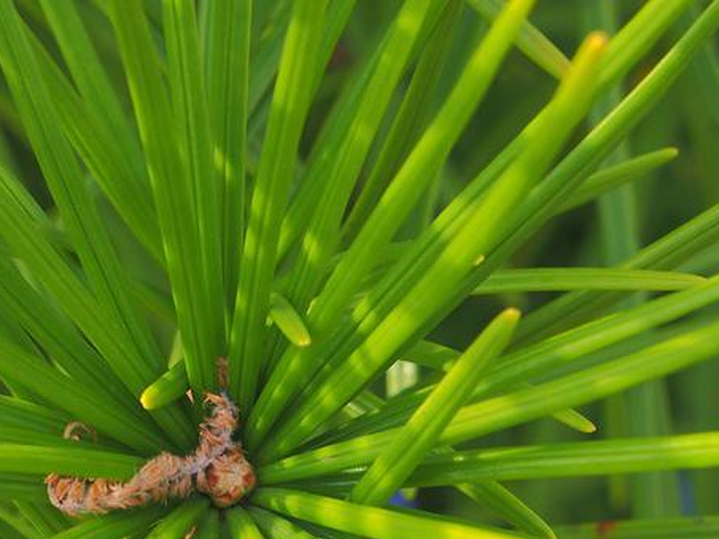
* **range to the brown scaly bud scale at (167, 471):** 20 cm
* **the brown scaly bud scale at (167, 471) tip-to-tip length:** 2 cm
